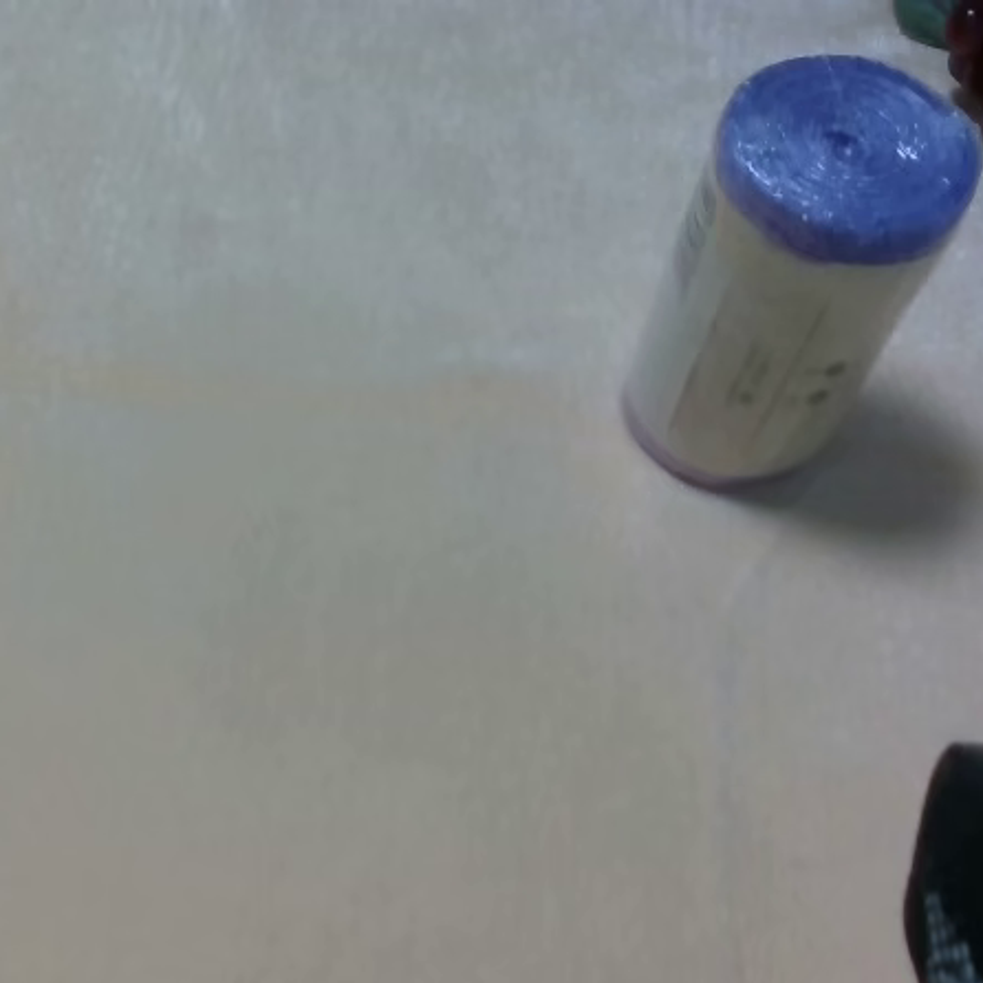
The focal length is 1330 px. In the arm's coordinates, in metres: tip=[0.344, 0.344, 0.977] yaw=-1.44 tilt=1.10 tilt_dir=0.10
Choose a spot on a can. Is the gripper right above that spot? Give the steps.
Can: at (803, 265)
Spot straight below the gripper: below the picture
Gap right in the picture ≈ 0.125 m
Gap up in the picture ≈ 0.204 m
Picture right, in the arm's axes = (cos(yaw), sin(yaw)) = (cos(-1.44), sin(-1.44)) = (0.130, -0.991)
Picture up, in the arm's axes = (-sin(yaw), cos(yaw)) = (0.991, 0.130)
Move = gap right × picture right + gap up × picture up = 0.125 × (0.130, -0.991) + 0.204 × (0.991, 0.130) = (0.218, -0.097) m
New position = tip + move = (0.344, 0.344) + (0.218, -0.097) = (0.562, 0.247) m
Length of the move = √(0.218² + (-0.097)²) = 0.239 m
Lined up (within 0.02 m)? 0.239 ≥ 0.02, so no
